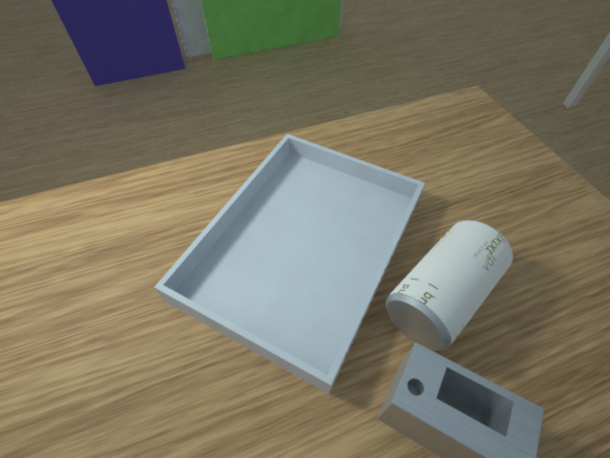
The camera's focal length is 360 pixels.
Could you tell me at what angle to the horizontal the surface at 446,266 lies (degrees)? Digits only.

15

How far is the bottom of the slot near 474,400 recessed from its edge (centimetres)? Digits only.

5

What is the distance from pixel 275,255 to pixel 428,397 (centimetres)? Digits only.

21

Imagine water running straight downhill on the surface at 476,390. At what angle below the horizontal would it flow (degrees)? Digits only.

90

